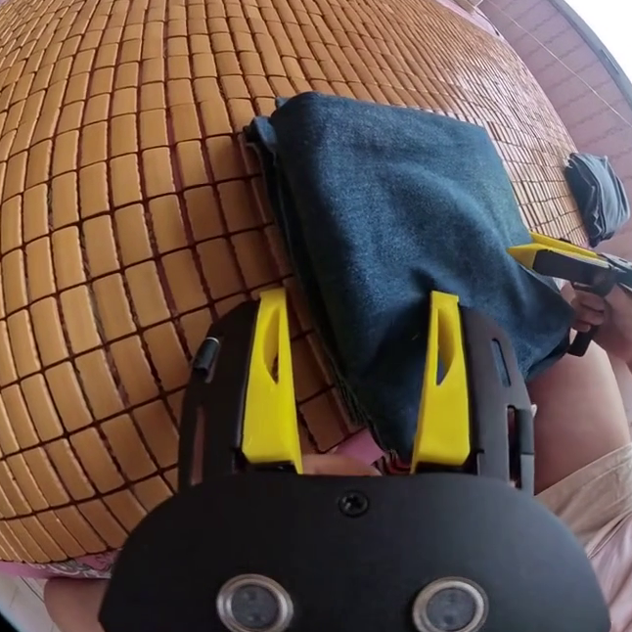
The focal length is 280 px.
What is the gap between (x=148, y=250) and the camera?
0.631 feet

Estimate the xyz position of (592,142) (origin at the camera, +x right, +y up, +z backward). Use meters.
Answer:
(1.792, 1.123, -0.945)

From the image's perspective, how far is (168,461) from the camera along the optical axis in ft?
0.58

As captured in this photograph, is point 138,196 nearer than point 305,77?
Yes

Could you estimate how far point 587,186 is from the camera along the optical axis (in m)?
0.50

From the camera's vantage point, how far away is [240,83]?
23.1cm

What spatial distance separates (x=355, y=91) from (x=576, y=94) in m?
2.08

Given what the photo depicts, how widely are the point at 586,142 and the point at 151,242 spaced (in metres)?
2.32

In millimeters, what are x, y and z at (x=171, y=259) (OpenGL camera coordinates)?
(-114, 41, -199)

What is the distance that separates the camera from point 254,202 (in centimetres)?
22.5

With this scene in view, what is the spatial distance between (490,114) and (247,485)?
72.5 cm

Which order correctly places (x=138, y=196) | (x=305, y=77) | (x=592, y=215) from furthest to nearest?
(x=592, y=215), (x=305, y=77), (x=138, y=196)

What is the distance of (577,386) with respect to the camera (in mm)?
313

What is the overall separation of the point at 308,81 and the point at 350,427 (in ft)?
1.30

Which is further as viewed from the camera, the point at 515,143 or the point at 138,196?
the point at 515,143

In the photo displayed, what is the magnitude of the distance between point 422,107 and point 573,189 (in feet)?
2.23

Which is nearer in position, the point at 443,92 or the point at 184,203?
the point at 184,203

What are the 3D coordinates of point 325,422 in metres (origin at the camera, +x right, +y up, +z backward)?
(0.006, -0.090, -0.225)

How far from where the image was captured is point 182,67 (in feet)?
0.69

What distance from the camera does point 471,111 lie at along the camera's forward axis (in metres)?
0.39

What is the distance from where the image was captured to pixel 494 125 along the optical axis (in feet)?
1.36

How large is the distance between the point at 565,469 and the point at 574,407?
0.11m

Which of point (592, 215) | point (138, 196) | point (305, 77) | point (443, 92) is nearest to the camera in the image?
point (138, 196)
